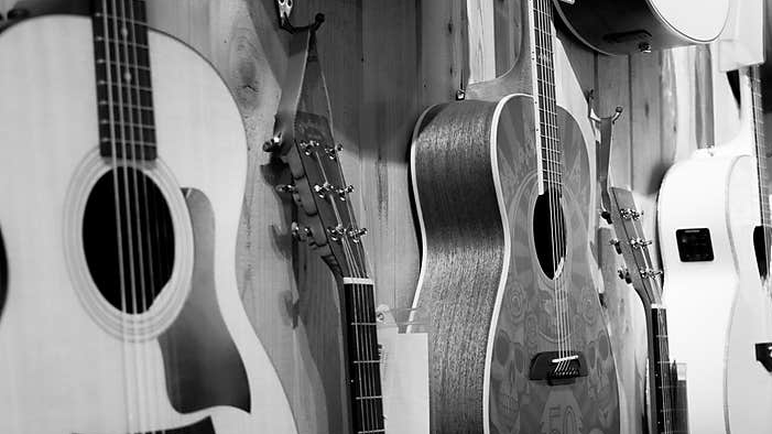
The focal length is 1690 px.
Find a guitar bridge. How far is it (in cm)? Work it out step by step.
Location: (557, 367)
Endpoints: (529, 370), (586, 365)
Size in pixels = sqrt((586 - 529)^2 + (370 - 365)^2) = 57 px
Actual size: about 6.5 cm
Depth = focal length * actual size / size in pixels = 1690 * 6.5 / 57 = 192.7 cm
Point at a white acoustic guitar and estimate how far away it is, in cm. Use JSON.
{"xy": [737, 322], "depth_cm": 223.0}
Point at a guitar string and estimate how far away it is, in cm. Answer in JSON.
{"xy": [556, 172], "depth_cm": 193.4}
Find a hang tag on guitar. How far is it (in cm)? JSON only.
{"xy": [405, 408], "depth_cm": 175.1}
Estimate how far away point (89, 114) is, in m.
1.465
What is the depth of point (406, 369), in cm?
175.7
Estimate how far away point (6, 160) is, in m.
1.420
